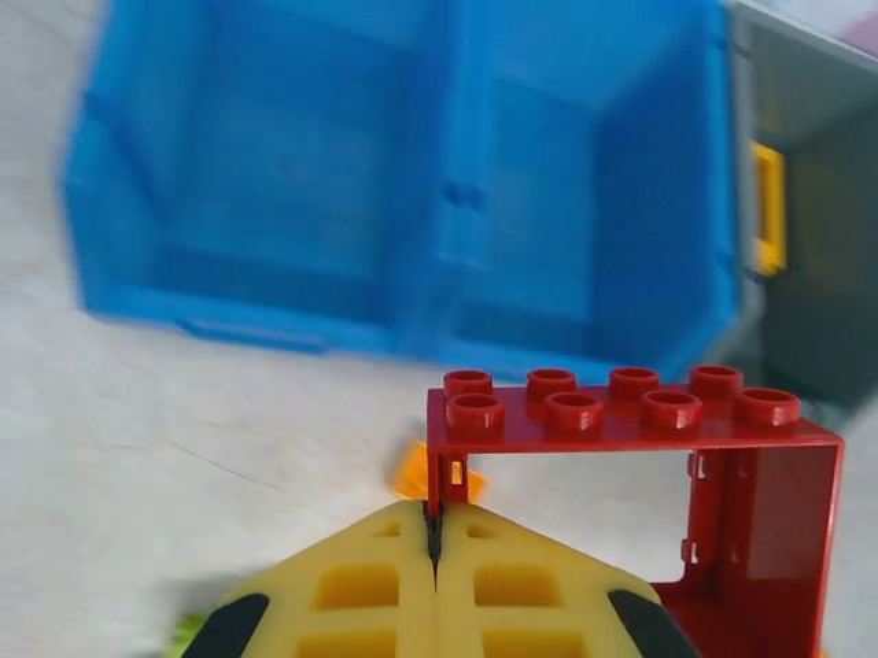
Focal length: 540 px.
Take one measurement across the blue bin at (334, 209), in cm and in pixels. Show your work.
Real size ~ 31.0 cm
Opposite edges: (65, 188), (733, 188)
Size in the image = 733 - 65 = 668 px
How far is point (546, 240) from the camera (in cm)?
37.5
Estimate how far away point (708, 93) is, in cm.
30.2
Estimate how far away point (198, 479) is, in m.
0.283
